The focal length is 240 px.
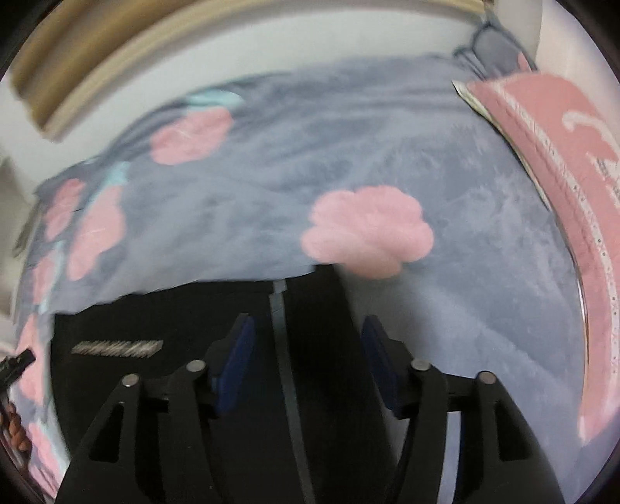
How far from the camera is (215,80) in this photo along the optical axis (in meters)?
0.545

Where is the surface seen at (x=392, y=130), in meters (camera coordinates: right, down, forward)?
(0.148, -0.229, 0.374)

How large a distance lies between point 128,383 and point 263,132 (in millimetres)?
439

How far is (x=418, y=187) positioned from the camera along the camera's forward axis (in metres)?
0.315

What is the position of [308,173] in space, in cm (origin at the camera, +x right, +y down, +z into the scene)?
(-0.5, -12.6, 35.1)

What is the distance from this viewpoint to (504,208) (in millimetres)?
268

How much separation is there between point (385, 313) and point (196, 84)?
80.8cm

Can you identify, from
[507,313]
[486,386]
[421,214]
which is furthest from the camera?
[421,214]

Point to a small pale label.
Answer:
(116,348)

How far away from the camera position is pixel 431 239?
27.2 cm

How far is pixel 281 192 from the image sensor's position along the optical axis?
1.126ft

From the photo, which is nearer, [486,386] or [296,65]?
[486,386]

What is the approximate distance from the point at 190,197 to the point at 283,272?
217mm

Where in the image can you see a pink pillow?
[543, 163]

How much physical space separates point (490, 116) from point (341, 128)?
33.2cm

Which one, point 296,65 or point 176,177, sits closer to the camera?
point 176,177

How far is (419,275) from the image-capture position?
0.252m

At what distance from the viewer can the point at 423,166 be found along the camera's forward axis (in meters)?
0.333

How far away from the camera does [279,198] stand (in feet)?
1.113
